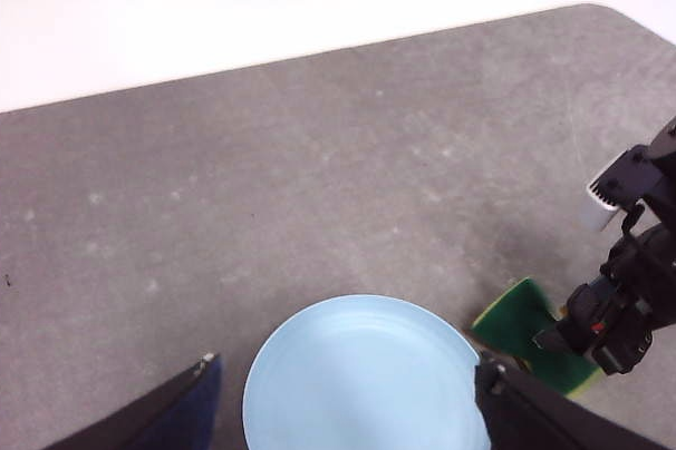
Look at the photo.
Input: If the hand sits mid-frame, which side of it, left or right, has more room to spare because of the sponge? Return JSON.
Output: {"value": "left"}
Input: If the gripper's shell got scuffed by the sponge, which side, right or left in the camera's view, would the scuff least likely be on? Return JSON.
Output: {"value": "left"}
